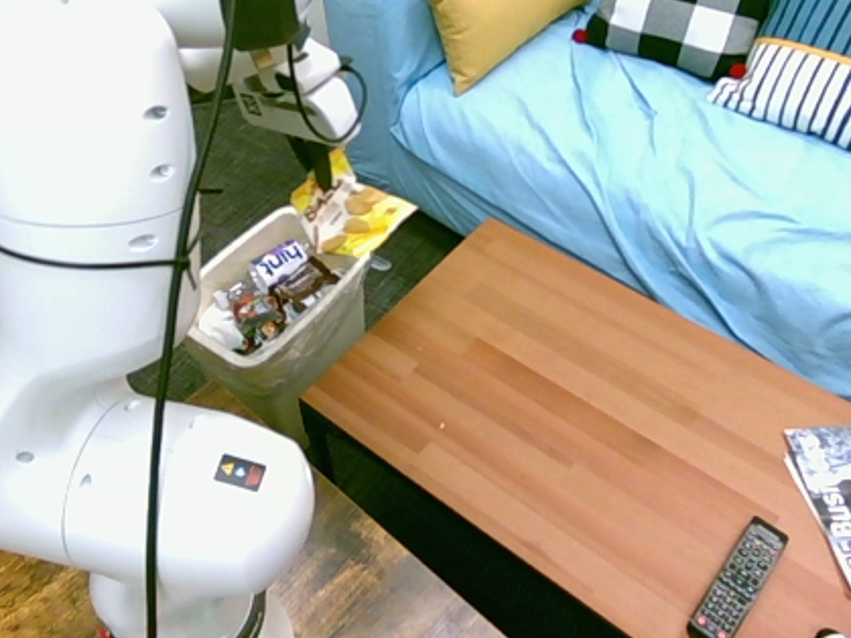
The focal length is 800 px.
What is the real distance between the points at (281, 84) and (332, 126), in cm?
7.6
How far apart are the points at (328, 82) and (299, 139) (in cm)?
11.9
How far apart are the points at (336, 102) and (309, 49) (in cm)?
6.9
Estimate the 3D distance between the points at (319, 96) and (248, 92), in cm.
15.1
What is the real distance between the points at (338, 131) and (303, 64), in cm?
8.6
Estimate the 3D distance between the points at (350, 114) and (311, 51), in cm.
8.5
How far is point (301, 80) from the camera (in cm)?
90.6
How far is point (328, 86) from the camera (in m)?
0.93
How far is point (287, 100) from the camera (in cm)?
97.7
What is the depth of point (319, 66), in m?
0.92
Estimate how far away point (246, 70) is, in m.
0.84
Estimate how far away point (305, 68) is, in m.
0.91
